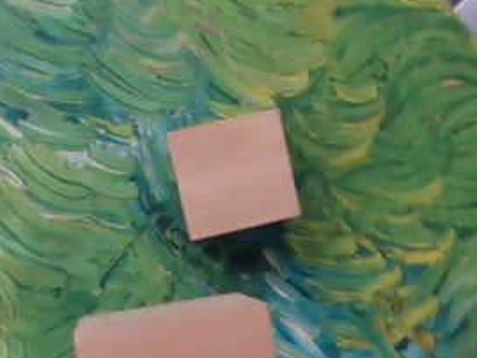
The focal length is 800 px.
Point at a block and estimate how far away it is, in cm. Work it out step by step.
Location: (227, 153)
Edge pixels: (177, 187), (290, 162)
Size in pixels = √((290 - 177)² + (187 - 162)²) = 116 px
Physical size ≈ 6.0 cm
Depth = focal length · physical size / size in pixels = 800 · 6.0 / 116 = 41.4 cm
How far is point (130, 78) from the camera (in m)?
0.470
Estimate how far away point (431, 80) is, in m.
0.478
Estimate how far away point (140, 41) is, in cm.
47.0
